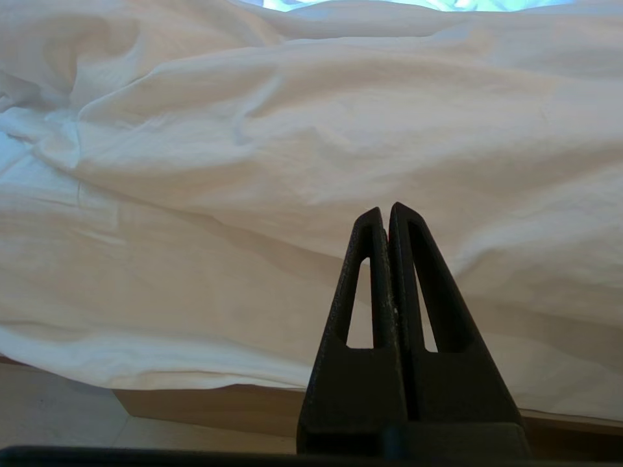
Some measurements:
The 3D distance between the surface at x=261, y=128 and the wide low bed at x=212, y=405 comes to 54 cm.
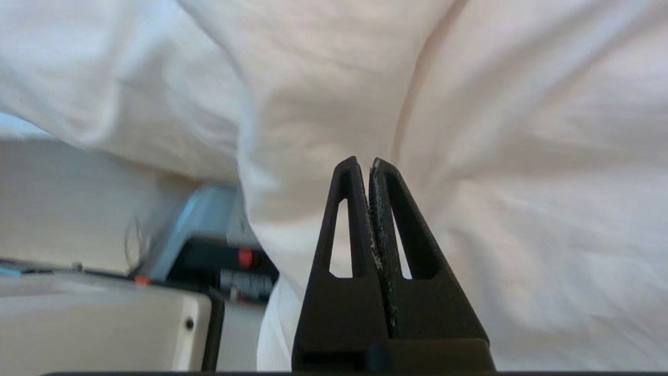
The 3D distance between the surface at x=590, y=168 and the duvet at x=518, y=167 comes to 3 cm.
